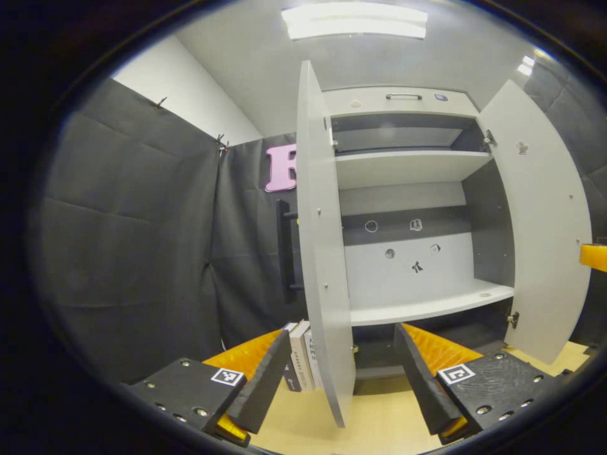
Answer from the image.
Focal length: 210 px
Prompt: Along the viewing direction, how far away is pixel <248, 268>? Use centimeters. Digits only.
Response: 77.5

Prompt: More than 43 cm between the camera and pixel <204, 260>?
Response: Yep.

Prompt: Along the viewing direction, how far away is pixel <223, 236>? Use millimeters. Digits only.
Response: 809

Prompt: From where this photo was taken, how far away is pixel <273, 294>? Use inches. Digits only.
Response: 29.3

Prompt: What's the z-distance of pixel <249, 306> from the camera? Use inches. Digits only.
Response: 29.7

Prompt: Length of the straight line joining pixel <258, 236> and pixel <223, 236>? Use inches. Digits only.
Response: 6.5

